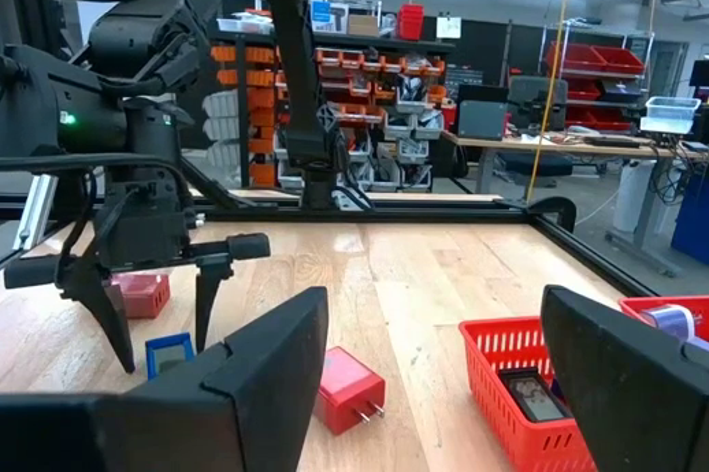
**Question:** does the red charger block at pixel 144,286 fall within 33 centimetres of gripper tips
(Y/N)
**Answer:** N

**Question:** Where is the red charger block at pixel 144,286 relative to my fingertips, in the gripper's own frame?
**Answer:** 25.5 centimetres to the left / 15.2 centimetres down / 28.9 centimetres forward

